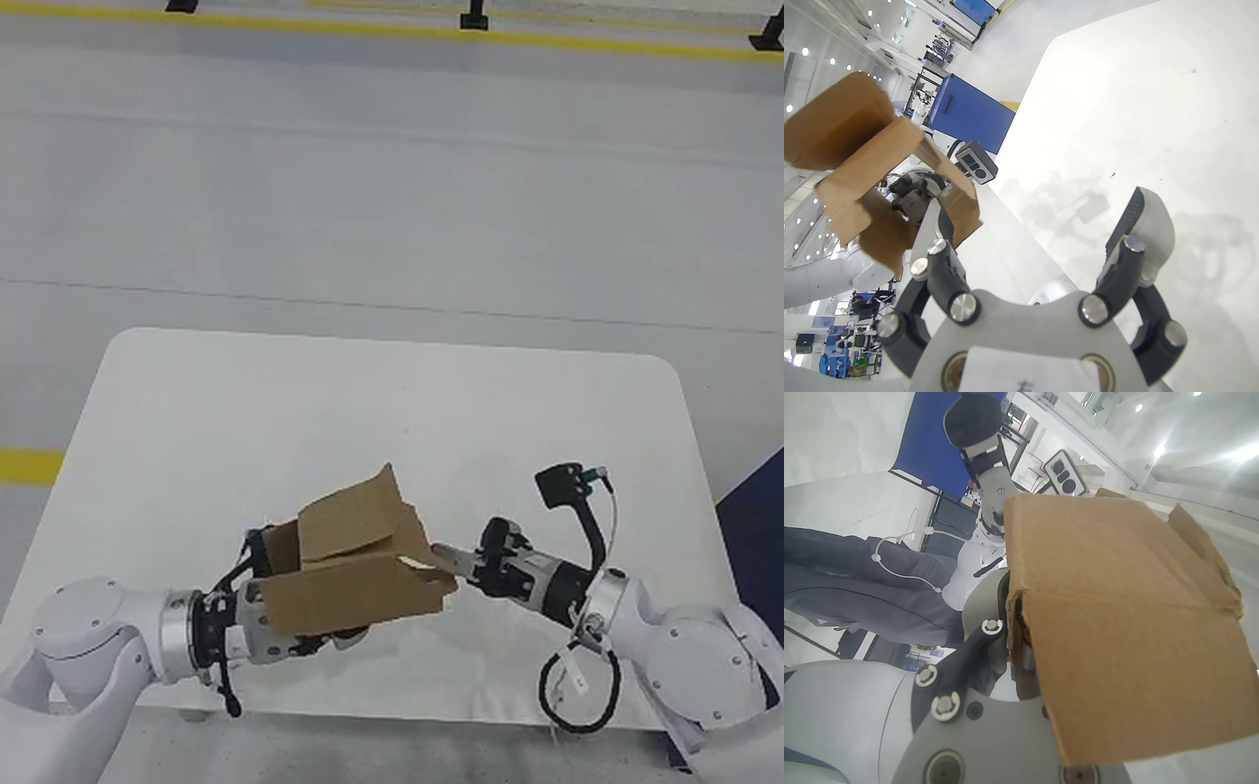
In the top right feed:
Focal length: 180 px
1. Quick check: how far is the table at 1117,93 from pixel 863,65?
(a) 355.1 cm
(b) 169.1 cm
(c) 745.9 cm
(c)
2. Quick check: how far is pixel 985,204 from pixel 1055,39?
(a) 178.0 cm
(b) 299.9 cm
(a)
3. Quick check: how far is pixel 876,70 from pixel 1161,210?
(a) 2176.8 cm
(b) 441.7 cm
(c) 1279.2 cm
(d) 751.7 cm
(d)
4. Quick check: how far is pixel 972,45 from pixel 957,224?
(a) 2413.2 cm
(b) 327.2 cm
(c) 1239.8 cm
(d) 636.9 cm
(d)
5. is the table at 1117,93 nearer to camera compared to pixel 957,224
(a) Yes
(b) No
(b)
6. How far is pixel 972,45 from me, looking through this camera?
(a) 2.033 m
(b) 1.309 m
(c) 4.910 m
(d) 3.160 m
(c)
